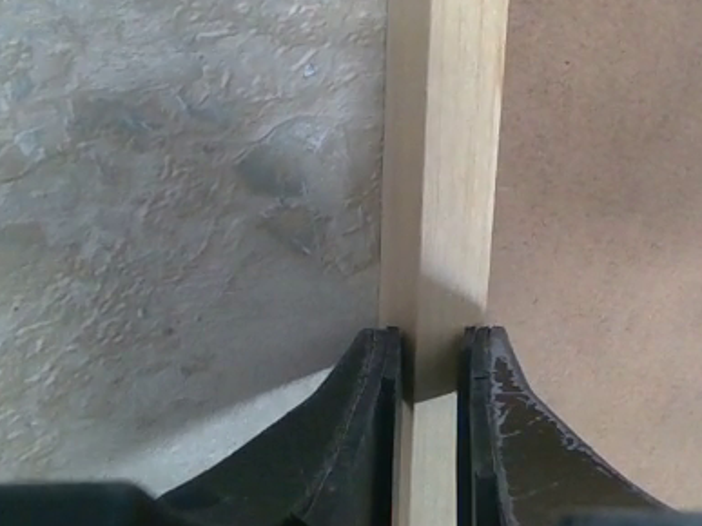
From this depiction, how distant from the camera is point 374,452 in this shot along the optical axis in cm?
8.9

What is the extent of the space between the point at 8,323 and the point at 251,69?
5.3 centimetres

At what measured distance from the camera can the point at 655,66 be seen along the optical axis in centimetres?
15.9

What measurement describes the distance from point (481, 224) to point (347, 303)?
1.15 inches

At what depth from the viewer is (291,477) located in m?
0.082

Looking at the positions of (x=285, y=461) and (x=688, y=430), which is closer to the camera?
(x=285, y=461)

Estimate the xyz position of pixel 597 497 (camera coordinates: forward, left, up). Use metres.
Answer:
(0.076, -0.025, -0.023)

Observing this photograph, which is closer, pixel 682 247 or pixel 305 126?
pixel 305 126

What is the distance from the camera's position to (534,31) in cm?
14.4

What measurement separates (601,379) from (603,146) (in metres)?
0.059

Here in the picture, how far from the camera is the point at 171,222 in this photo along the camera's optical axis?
0.428 feet

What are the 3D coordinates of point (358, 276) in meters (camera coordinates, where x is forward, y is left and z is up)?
(0.148, -0.002, -0.002)

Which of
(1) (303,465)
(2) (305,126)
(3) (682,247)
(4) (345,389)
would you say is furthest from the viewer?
(3) (682,247)

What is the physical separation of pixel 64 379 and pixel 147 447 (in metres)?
0.020

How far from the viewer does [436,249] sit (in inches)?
5.51

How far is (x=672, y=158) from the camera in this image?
0.170 meters

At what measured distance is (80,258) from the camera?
127mm

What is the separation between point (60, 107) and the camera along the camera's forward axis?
0.387ft

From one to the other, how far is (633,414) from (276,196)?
116mm

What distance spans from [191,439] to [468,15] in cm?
8.9

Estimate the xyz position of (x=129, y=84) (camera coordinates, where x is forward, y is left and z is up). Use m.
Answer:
(0.120, 0.032, 0.027)

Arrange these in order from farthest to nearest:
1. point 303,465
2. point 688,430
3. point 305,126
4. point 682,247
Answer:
point 688,430
point 682,247
point 305,126
point 303,465

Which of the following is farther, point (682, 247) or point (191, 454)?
point (682, 247)
